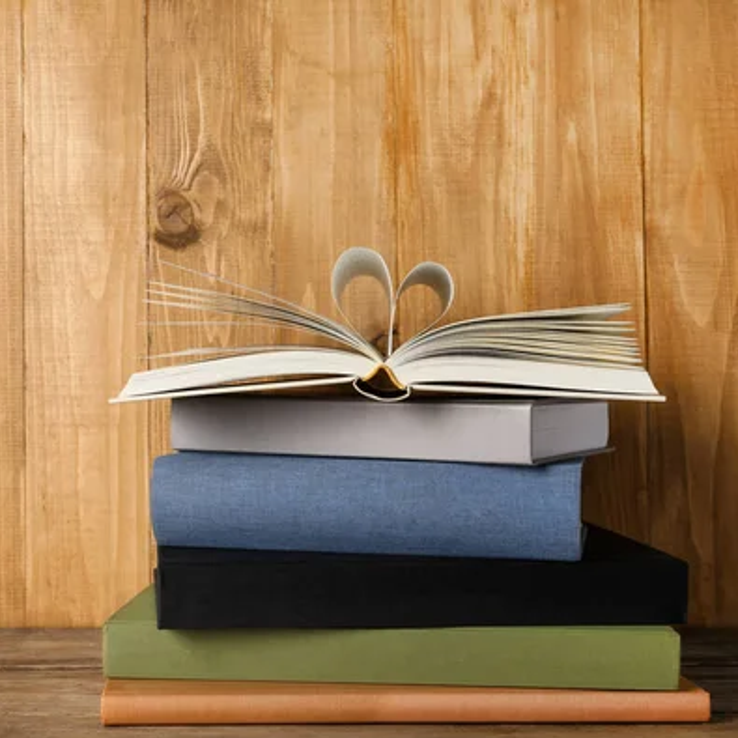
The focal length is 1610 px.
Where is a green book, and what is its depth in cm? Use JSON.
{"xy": [397, 654], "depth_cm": 77.8}
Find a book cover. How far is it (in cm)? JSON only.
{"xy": [382, 701], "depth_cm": 77.2}
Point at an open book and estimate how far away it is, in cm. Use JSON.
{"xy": [419, 359], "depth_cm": 82.2}
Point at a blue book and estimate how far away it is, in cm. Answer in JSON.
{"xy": [369, 505], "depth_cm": 80.1}
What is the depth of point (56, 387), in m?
0.99
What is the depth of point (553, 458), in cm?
80.4
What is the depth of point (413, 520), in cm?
79.6
